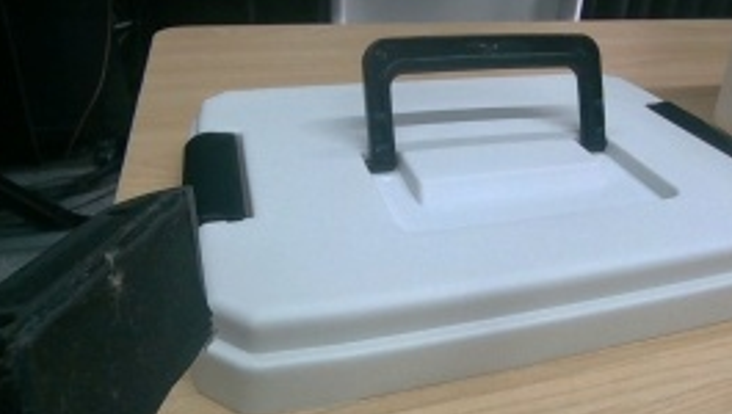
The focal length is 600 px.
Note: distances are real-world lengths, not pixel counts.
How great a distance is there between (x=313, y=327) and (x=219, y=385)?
0.030 meters

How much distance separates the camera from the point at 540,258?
0.181 meters

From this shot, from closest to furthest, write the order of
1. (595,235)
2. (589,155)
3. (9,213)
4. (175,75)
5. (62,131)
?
(595,235)
(589,155)
(175,75)
(9,213)
(62,131)

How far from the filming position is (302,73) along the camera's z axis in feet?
1.371

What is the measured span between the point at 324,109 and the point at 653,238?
0.158 metres

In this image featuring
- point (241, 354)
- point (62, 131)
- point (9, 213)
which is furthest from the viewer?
point (62, 131)

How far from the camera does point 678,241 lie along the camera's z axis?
0.188 meters

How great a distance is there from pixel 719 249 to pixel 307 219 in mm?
136

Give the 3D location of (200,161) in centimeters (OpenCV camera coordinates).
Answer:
(-6.2, -1.7, 23.5)

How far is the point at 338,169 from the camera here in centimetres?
23.0

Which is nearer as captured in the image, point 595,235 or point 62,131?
point 595,235

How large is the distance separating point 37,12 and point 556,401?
163.7cm

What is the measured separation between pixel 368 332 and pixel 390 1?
43.86 inches

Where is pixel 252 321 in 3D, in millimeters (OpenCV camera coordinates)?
(-29, 29, 159)

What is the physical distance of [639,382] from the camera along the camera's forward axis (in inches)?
6.80

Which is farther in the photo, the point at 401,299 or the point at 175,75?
the point at 175,75

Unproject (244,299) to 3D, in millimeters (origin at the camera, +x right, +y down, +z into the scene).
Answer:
(-32, 25, 164)

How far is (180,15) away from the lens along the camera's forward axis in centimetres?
156.3

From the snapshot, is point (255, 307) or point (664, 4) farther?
point (664, 4)

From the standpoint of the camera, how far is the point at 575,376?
0.573 feet

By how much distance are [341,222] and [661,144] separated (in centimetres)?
15.5

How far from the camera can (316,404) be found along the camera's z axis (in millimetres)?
166

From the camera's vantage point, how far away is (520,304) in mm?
173
